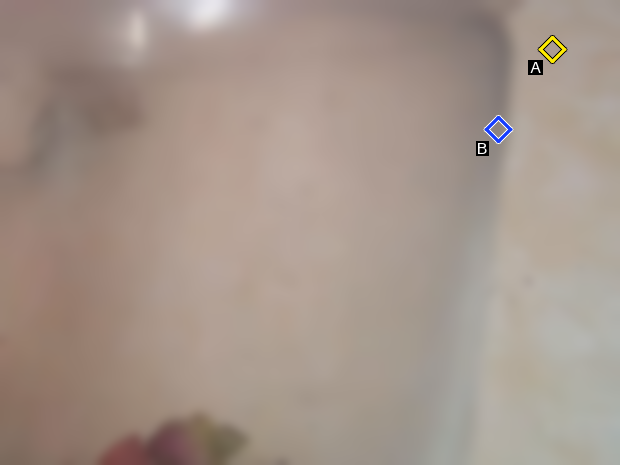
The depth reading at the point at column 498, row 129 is 0.35 m.
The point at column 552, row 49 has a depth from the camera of 0.37 m.
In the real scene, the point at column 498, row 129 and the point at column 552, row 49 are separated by 0.06 m, point to point.
